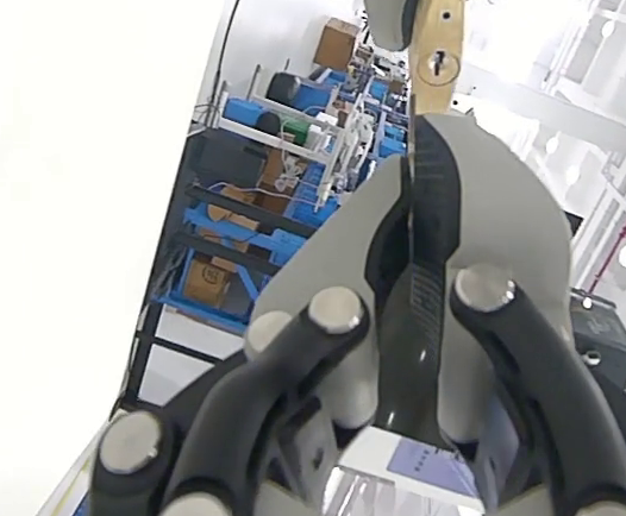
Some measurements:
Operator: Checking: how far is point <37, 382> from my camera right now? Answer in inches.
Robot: 17.6 in
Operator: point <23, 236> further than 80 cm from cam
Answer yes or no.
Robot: No
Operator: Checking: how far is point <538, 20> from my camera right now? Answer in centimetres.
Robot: 608.8 cm
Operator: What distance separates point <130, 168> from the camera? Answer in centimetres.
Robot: 43.3 cm
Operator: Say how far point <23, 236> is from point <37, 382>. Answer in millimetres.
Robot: 157 mm
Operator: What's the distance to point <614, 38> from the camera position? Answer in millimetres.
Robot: 6050 mm
